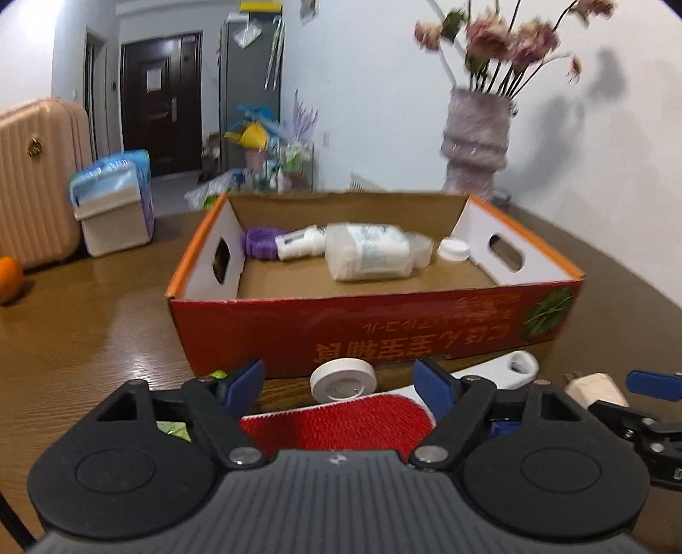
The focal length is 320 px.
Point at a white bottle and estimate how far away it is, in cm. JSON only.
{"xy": [358, 251], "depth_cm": 30.5}
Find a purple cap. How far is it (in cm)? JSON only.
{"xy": [259, 245], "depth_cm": 34.4}
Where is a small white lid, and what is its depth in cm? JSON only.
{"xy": [453, 249], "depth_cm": 37.8}
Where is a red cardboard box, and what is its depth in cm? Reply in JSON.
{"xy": [235, 308], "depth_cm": 17.3}
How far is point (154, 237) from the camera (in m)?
0.408
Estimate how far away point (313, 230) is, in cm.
36.0
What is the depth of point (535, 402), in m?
0.078
